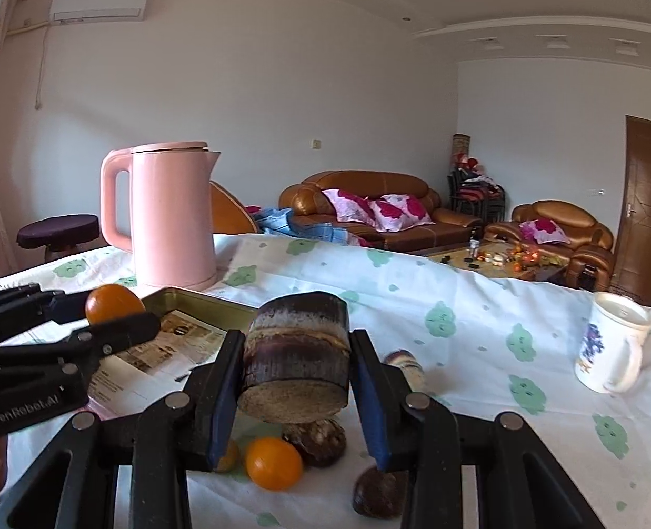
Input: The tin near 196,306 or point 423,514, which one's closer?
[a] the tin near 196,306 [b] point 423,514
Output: [b]
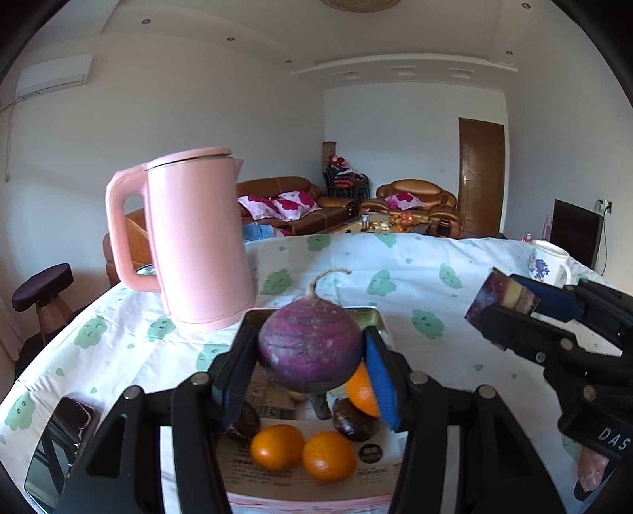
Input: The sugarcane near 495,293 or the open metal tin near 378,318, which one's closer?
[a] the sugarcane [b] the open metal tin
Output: [a]
